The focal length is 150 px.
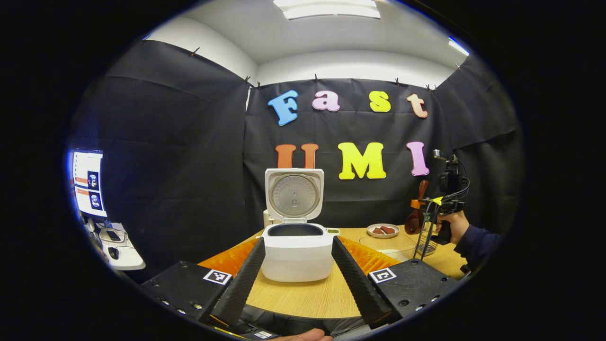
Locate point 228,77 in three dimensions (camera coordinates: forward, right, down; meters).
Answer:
(0.918, -0.611, -0.896)

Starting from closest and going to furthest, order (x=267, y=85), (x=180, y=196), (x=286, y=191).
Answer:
(x=286, y=191) → (x=180, y=196) → (x=267, y=85)

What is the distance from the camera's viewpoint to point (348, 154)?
3.527ft

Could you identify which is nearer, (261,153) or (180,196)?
(180,196)

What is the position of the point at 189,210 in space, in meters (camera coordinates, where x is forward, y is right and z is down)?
(0.706, -0.679, 0.264)

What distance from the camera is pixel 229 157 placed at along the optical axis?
1019mm

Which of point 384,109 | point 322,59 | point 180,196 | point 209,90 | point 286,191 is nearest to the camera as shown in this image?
point 286,191

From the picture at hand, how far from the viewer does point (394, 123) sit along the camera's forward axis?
40.34 inches

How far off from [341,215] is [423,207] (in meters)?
0.76

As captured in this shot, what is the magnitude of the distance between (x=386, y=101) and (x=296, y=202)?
124.0 cm

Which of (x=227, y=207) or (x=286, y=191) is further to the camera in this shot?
(x=227, y=207)

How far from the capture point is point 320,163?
110.0 cm

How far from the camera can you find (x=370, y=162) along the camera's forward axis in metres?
1.04

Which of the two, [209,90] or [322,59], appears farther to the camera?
[322,59]

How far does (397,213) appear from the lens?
0.94 m

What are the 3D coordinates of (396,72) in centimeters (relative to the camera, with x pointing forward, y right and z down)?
(108.7, 107.6, -127.4)

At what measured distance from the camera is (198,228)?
73.2 centimetres

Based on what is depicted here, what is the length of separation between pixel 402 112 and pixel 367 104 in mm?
331

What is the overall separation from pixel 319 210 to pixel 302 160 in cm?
59.9

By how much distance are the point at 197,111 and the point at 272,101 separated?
0.68m

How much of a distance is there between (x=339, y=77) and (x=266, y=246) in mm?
1550

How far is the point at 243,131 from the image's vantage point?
1.15m

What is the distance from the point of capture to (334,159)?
3.573 feet
